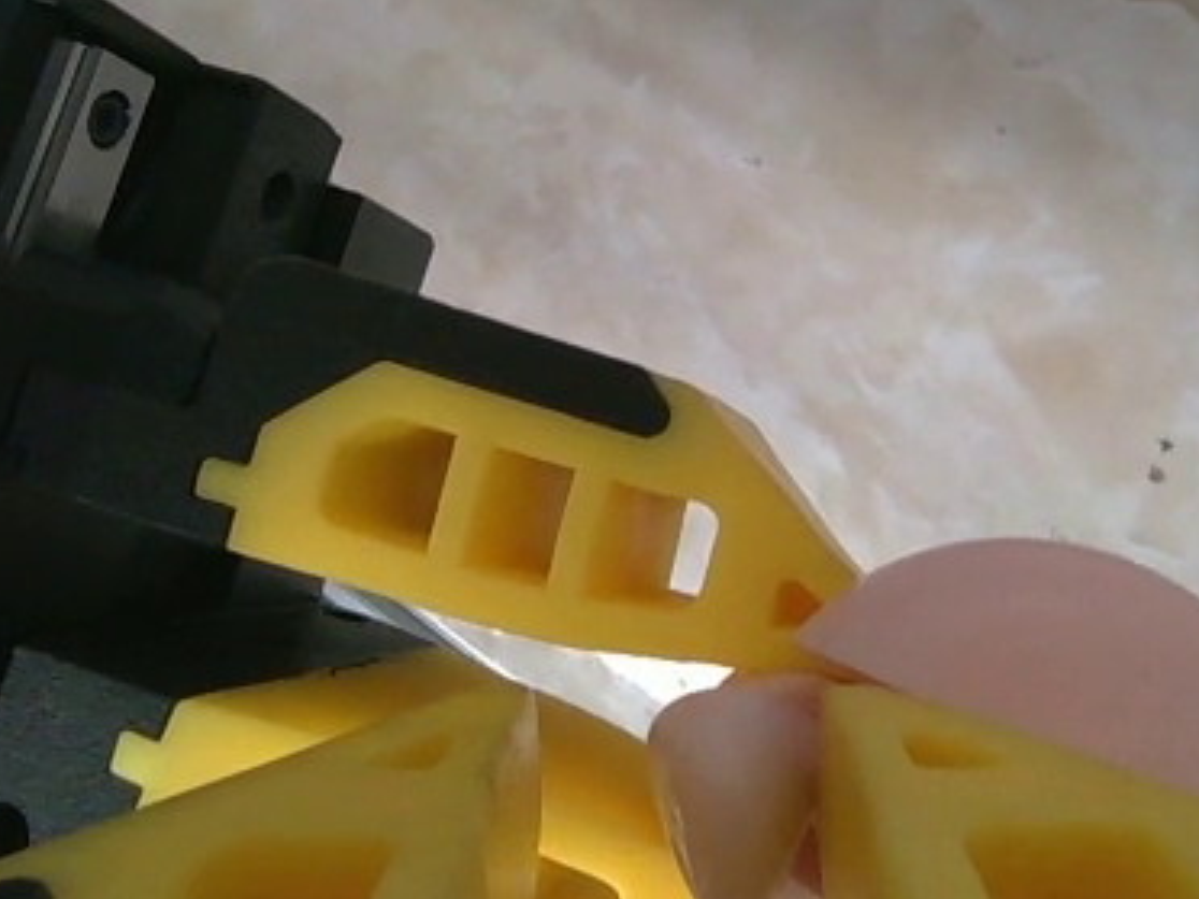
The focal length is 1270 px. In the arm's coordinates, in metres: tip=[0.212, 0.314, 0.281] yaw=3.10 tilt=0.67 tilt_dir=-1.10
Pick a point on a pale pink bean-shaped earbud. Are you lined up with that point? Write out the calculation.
Pale pink bean-shaped earbud: pixel (736, 810)
Going straight down, the gripper lands at: (689, 740)
Error right in the image: about 0.004 m
Error up in the image: about -0.005 m
Image right, in the arm's axes = (cos(yaw), sin(yaw)) = (cos(3.10), sin(3.10)) = (-0.999, 0.042)
Image up, in the arm's axes = (-sin(yaw), cos(yaw)) = (-0.042, -0.999)
Move = error right * image right + error up * image up = 0.004 * (-0.999, 0.042) + (-0.005) * (-0.042, -0.999) = (-0.004, 0.005) m
Target = tip + move = (0.212, 0.314) + (-0.004, 0.005) = (0.208, 0.319) m
Distance to move = sqrt((-0.004)^2 + 0.005^2) = 0.006 m
Lined up (within 0.02 m)? 0.006 < 0.02, so yes
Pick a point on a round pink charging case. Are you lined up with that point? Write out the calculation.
Round pink charging case: pixel (1097, 652)
Going straight down, the gripper lands at: (689, 740)
Error right in the image: about 0.029 m
Error up in the image: about 0.005 m
Image right, in the arm's axes = (cos(yaw), sin(yaw)) = (cos(3.10), sin(3.10)) = (-0.999, 0.042)
Image up, in the arm's axes = (-sin(yaw), cos(yaw)) = (-0.042, -0.999)
Move = error right * image right + error up * image up = 0.029 * (-0.999, 0.042) + 0.005 * (-0.042, -0.999) = (-0.029, -0.004) m
Target = tip + move = (0.212, 0.314) + (-0.029, -0.004) = (0.183, 0.310) m
Distance to move = sqrt((-0.029)^2 + (-0.004)^2) = 0.029 m
Lined up (within 0.02 m)? 0.029 >= 0.02, so no
